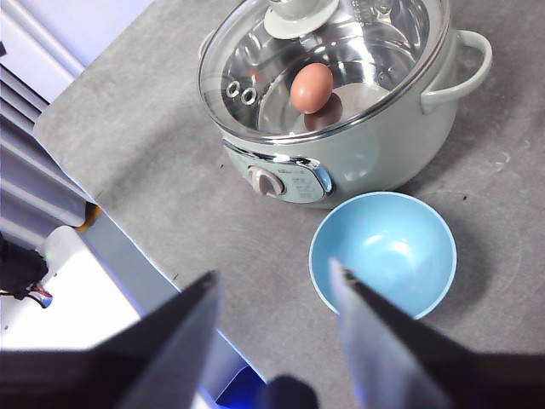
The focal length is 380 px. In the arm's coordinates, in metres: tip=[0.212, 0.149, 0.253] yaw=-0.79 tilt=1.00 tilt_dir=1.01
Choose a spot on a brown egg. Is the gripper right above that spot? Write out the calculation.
Brown egg: at (312, 83)
Going straight down, the gripper lands at: (370, 388)
Offset right in the picture ≈ -0.013 m
Offset up in the picture ≈ 0.276 m
Picture right, in the arm's axes = (cos(yaw), sin(yaw)) = (cos(-0.79), sin(-0.79)) = (0.704, -0.710)
Picture up, in the arm's axes = (-sin(yaw), cos(yaw)) = (0.710, 0.704)
Move = offset right · picture right + offset up · picture up = -0.013 · (0.704, -0.710) + 0.276 · (0.710, 0.704) = (0.187, 0.204) m
Target = tip + move = (0.212, 0.149) + (0.187, 0.204) = (0.399, 0.353) m
Length of the move = √(0.187² + 0.204²) = 0.277 m
Lined up (within 0.02 m)? 0.277 ≥ 0.02, so no
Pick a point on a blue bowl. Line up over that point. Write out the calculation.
Blue bowl: at (387, 236)
Going straight down, the gripper lands at: (370, 388)
Offset right in the picture ≈ 0.034 m
Offset up in the picture ≈ 0.127 m
Picture right, in the arm's axes = (cos(yaw), sin(yaw)) = (cos(-0.79), sin(-0.79)) = (0.704, -0.710)
Picture up, in the arm's axes = (-sin(yaw), cos(yaw)) = (0.710, 0.704)
Move = offset right · picture right + offset up · picture up = 0.034 · (0.704, -0.710) + 0.127 · (0.710, 0.704) = (0.114, 0.065) m
Target = tip + move = (0.212, 0.149) + (0.114, 0.065) = (0.326, 0.214) m
Length of the move = √(0.114² + 0.065²) = 0.131 m
Lined up to begin with (within 0.02 m)? 0.131 ≥ 0.02, so no
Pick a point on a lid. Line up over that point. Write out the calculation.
Lid: at (375, 44)
Going straight down, the gripper lands at: (370, 388)
Offset right in the picture ≈ 0.057 m
Offset up in the picture ≈ 0.328 m
Picture right, in the arm's axes = (cos(yaw), sin(yaw)) = (cos(-0.79), sin(-0.79)) = (0.704, -0.710)
Picture up, in the arm's axes = (-sin(yaw), cos(yaw)) = (0.710, 0.704)
Move = offset right · picture right + offset up · picture up = 0.057 · (0.704, -0.710) + 0.328 · (0.710, 0.704) = (0.273, 0.190) m
Target = tip + move = (0.212, 0.149) + (0.273, 0.190) = (0.485, 0.339) m
Length of the move = √(0.273² + 0.190²) = 0.333 m
Lined up to begin with (within 0.02 m)? 0.333 ≥ 0.02, so no
